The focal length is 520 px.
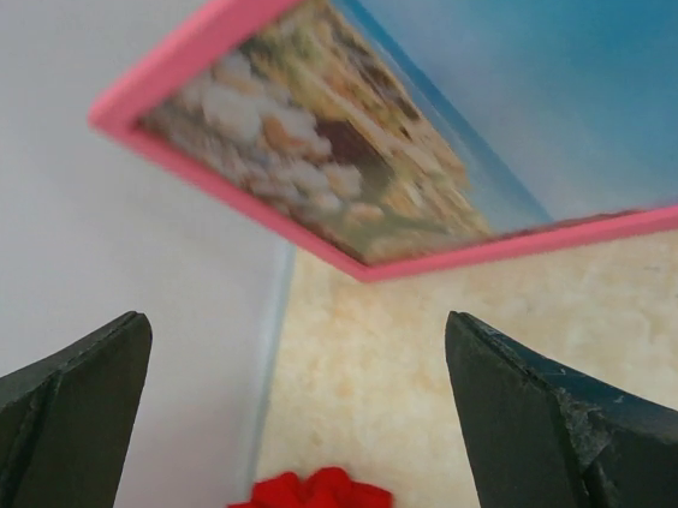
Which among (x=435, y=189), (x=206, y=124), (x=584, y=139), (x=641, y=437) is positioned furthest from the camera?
(x=435, y=189)

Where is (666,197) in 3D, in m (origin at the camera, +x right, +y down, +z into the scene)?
(0.226, -0.039, 0.377)

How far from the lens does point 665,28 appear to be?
10.23 inches

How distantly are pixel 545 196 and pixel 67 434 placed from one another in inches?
14.64

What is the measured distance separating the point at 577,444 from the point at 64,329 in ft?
1.678

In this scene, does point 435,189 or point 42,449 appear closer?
point 42,449

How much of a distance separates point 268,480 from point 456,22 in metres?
0.536

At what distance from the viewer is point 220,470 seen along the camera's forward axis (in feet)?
2.150

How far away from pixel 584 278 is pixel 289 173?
257 mm

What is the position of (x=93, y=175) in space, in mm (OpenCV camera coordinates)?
(-243, -77, 493)

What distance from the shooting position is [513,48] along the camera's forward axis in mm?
280

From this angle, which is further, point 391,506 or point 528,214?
point 391,506

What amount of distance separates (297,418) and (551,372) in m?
0.561

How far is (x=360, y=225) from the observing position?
47.1 cm

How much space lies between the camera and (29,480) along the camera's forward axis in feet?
0.259

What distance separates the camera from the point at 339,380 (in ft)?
1.949

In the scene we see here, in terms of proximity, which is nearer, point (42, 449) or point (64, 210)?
point (42, 449)

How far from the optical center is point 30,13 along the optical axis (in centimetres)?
43.8

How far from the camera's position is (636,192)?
0.378 m

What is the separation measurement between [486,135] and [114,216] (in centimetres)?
36.7

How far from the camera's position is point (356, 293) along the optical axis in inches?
23.55

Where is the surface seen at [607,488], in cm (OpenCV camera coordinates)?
(3.8, 3.3, 7.6)

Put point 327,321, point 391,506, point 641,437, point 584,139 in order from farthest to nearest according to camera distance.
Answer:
point 327,321, point 391,506, point 584,139, point 641,437
